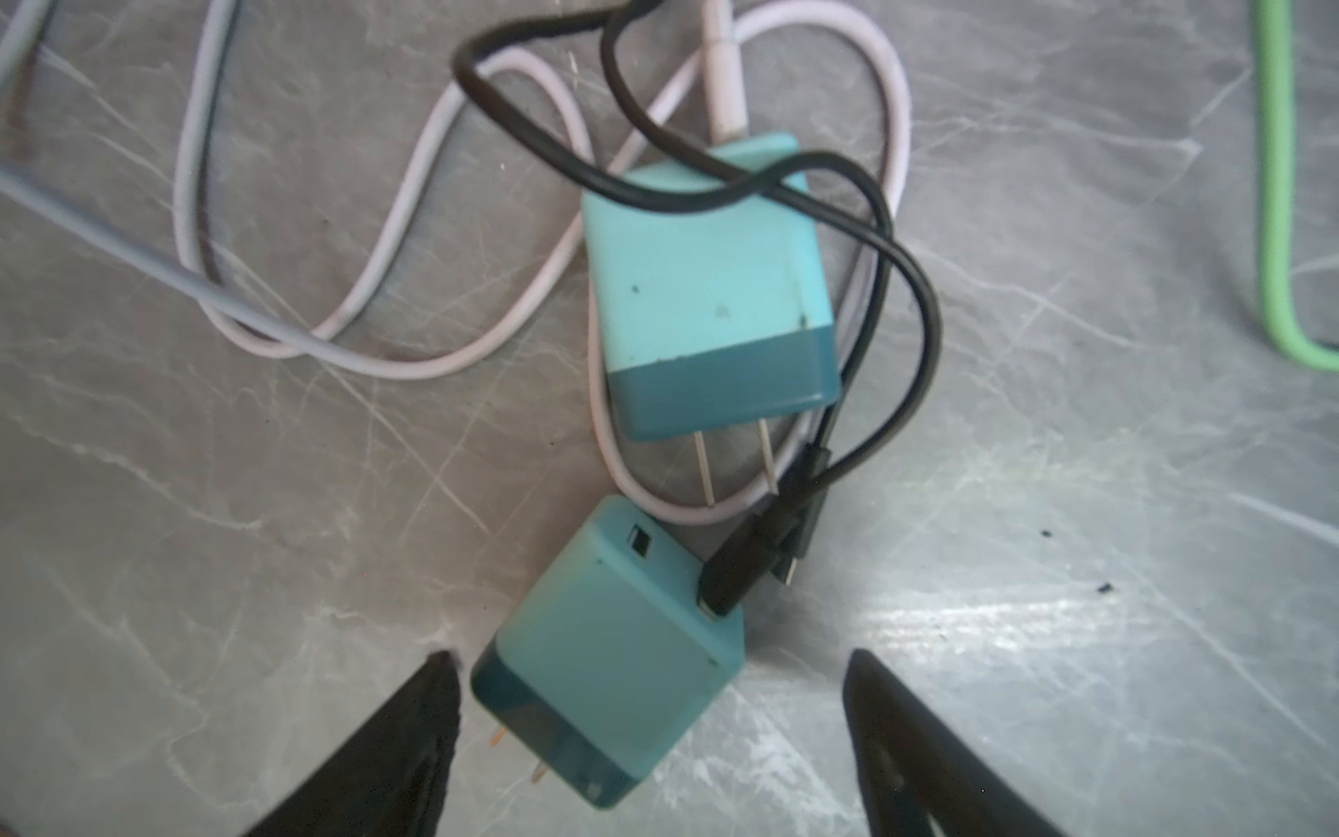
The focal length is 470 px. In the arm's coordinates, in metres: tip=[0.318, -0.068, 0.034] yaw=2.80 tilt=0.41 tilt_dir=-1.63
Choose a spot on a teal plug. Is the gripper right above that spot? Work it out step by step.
Teal plug: pixel (616, 673)
Where the gripper would land: (656, 675)
Error right in the picture ≈ -0.007 m
Error up in the picture ≈ 0.004 m
Picture right, in the arm's axes = (cos(yaw), sin(yaw)) = (cos(2.80), sin(2.80)) = (-0.942, 0.335)
Picture up, in the arm's axes = (-sin(yaw), cos(yaw)) = (-0.335, -0.942)
Move = error right · picture right + error up · picture up = -0.007 · (-0.942, 0.335) + 0.004 · (-0.335, -0.942) = (0.005, -0.006) m
Target = tip + move = (0.318, -0.068) + (0.005, -0.006) = (0.323, -0.074) m
Distance to move = √(0.005² + (-0.006)²) = 0.008 m
Lined up (within 0.02 m)? 0.008 < 0.02, so yes
